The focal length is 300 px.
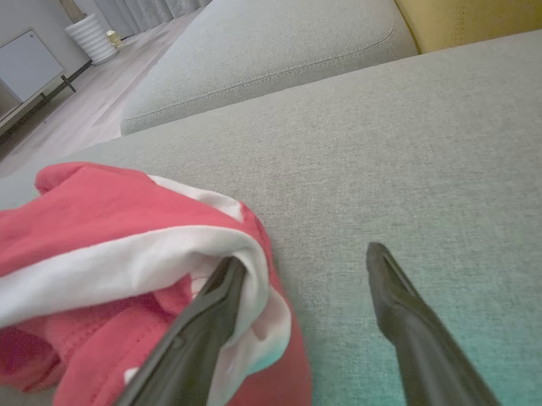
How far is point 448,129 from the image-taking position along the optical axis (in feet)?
0.596

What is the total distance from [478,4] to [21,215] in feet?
1.539

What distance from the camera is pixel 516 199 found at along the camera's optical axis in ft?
0.431

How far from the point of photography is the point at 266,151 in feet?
0.775

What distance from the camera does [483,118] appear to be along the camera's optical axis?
0.178m

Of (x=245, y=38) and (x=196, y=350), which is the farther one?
(x=245, y=38)

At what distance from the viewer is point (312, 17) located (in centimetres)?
52.6

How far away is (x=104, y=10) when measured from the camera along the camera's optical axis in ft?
11.774

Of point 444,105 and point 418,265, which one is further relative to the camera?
point 444,105

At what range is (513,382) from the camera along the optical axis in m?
0.087

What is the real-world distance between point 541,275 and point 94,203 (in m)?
0.181

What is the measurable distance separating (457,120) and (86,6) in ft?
14.015

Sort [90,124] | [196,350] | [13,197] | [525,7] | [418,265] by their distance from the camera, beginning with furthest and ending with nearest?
[90,124]
[13,197]
[525,7]
[418,265]
[196,350]

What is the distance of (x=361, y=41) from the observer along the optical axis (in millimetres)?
449

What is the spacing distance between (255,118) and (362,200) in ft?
0.539

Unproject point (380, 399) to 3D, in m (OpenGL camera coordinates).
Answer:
(0.040, -0.073, -0.100)

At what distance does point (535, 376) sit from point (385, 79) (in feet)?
0.819

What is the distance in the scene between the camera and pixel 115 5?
3.539m

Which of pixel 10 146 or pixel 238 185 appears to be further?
pixel 10 146

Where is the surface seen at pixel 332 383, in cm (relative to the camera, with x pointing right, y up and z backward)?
(2.4, -7.2, -11.0)

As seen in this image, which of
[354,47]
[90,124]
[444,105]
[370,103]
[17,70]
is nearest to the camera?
[444,105]

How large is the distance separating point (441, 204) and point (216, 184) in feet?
0.499

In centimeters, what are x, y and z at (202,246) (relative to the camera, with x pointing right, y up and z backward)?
(-2.2, -1.4, -9.7)
